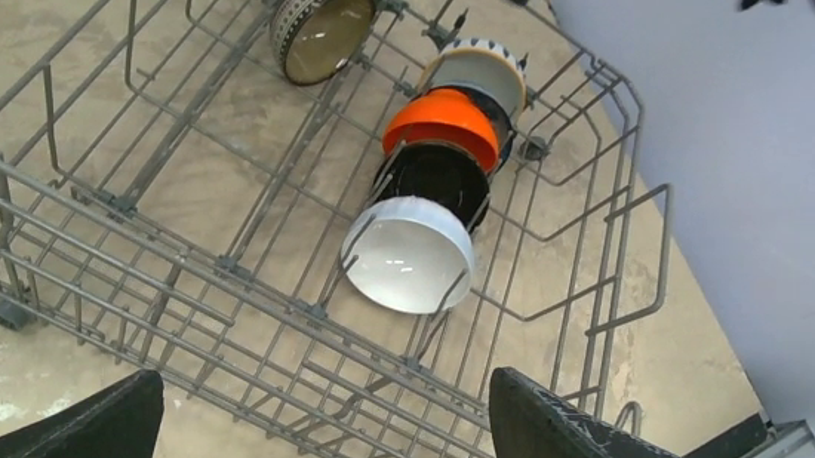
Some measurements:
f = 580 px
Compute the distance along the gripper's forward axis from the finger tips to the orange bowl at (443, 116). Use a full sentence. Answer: To be level with the orange bowl at (443, 116), the gripper must still advance 15.0 in.
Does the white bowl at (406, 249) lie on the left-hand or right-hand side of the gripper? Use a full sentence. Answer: For alignment with the white bowl at (406, 249), the direction of travel is right.
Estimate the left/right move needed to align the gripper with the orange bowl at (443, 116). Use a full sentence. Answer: The off-center distance of the orange bowl at (443, 116) from the gripper centerline is 3.5 in right.
